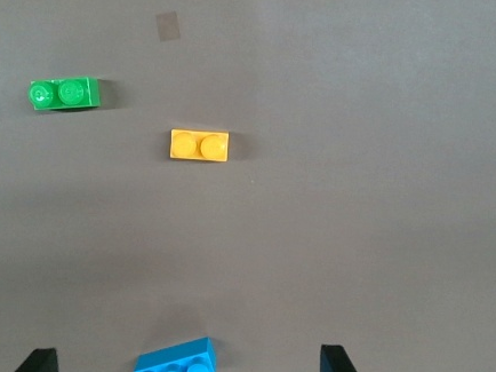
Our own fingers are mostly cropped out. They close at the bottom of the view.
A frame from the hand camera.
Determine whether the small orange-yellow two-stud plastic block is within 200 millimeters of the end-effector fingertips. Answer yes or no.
No
